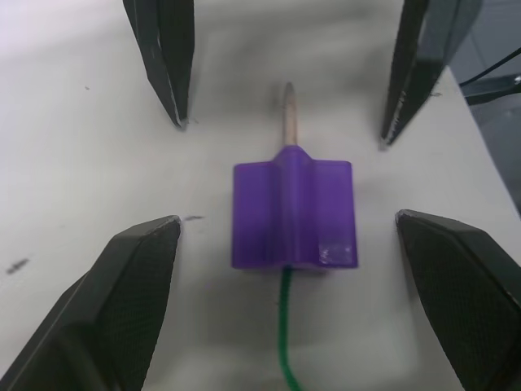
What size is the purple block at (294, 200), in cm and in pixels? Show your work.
Physical span ≈ 3.0 cm
Edge pixels: (294, 146), (294, 267)
Span in pixels = 267 - 146 = 121 px
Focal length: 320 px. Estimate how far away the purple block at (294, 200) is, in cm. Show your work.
Depth = focal length * physical span / span in pixels = 320 * 3.0 / 121 = 7.9 cm
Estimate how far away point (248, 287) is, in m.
0.095
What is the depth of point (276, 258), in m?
0.078
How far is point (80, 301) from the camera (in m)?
0.058
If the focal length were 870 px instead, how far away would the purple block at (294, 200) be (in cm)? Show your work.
Depth = focal length * physical span / span in pixels = 870 * 3.0 / 121 = 21.6 cm
